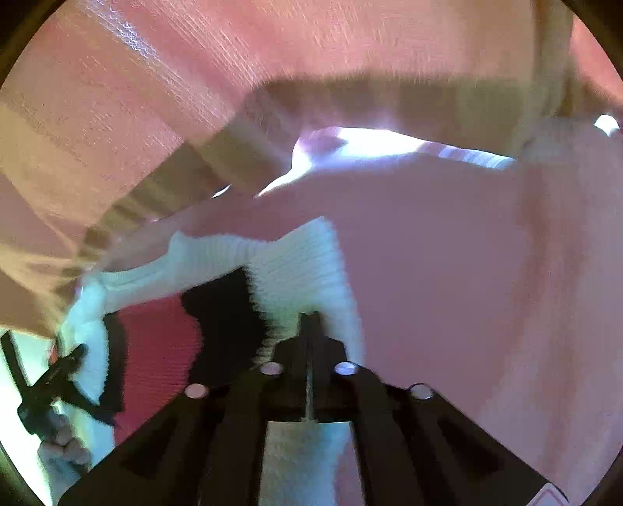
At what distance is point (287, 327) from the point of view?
128 millimetres

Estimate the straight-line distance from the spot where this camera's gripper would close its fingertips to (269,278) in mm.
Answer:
37

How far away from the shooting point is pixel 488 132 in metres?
0.106

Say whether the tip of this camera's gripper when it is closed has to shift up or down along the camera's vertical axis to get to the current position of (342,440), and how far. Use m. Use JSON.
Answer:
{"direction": "down", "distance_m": 0.050}

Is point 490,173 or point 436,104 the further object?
point 490,173

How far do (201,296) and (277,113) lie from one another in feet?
0.448

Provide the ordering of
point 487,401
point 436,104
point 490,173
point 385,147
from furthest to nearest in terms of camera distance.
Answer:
point 385,147 > point 490,173 > point 436,104 > point 487,401

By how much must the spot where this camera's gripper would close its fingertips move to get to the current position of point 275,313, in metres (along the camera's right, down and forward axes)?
(-0.021, -0.006, 0.004)

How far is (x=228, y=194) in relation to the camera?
0.688 ft

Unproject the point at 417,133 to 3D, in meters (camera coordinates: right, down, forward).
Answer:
(0.073, -0.087, 0.137)

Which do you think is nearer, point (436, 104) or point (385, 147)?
point (436, 104)

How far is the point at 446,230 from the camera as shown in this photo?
12.3cm

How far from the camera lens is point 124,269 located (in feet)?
0.751

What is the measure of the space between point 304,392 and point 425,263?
0.091m

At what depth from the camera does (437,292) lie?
0.110 meters

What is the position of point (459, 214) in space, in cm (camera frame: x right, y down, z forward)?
(9.0, -2.8, 12.4)

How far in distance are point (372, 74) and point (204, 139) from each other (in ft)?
0.357

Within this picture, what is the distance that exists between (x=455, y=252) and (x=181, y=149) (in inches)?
8.03

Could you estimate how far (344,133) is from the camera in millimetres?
167

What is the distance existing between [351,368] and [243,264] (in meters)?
0.101

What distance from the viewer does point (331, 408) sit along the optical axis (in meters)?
0.065

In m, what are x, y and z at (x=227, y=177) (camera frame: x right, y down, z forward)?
(-0.063, -0.062, 0.167)

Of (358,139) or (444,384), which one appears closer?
(444,384)

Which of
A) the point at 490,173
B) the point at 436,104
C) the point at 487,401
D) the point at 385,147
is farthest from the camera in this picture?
the point at 385,147

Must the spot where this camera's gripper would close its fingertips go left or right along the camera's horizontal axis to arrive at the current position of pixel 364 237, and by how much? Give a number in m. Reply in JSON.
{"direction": "right", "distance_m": 0.031}

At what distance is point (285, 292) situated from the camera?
0.132m

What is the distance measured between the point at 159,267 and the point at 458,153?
26.9 centimetres
